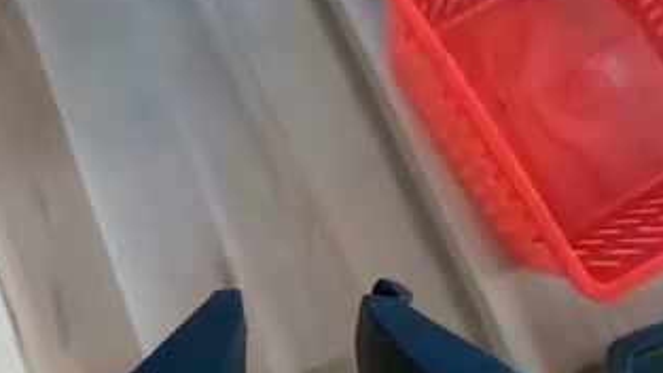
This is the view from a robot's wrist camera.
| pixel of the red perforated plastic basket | (651, 51) |
